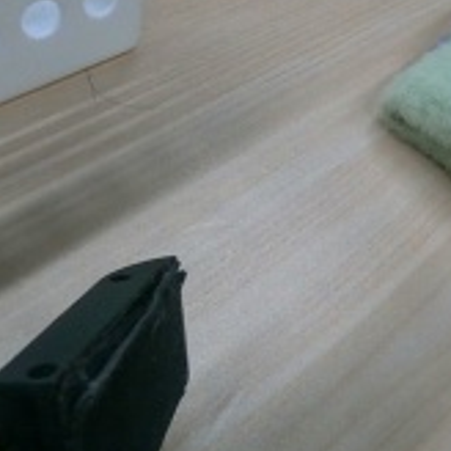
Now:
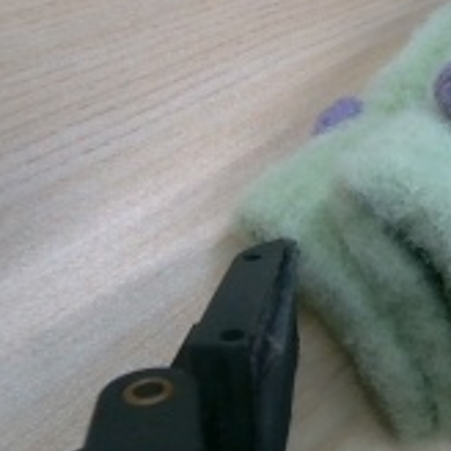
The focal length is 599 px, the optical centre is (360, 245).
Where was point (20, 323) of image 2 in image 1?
[280, 159]
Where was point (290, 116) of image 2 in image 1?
[413, 51]
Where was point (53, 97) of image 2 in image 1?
[272, 47]
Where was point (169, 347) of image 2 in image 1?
[361, 175]
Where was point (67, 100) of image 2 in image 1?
[280, 48]
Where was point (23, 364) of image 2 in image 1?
[285, 178]
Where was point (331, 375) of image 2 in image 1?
out of view
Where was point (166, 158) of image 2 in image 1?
[341, 77]
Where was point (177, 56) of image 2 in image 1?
[336, 20]
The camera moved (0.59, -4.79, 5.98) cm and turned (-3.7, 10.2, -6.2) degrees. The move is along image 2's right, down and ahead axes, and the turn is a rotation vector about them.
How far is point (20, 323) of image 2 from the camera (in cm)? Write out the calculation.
Match in image 1: (280, 159)
Lens distortion: small
Corrected for the turn = (280, 159) rotated by (3.7, -10.2, 6.2) degrees = (179, 100)
Disparity in y = 100 - 323 = -223 px
Pixels from centre = 100 - 245 = -145 px
Depth = (focal length * move down - pixels from centre * move ahead) / disparity = (599 * (-4.79) - (-145) * 5.98) / (-223) = (-2869.21 - (-867.1)) / (-223) = -2002.11 / (-223) = 9.0 cm
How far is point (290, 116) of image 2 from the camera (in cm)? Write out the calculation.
Match in image 1: (413, 51)
Lens distortion: small
Corrected for the turn = (413, 51) rotated by (3.7, -10.2, 6.2) degrees = (329, 9)
Disparity in y = 9 - 116 = -107 px
Pixels from centre = 9 - 245 = -236 px
Depth = (focal length * move down - pixels from centre * move ahead) / disparity = (599 * (-4.79) - (-236) * 5.98) / (-107) = (-2869.21 - (-1411.28)) / (-107) = -1457.93 / (-107) = 13.6 cm
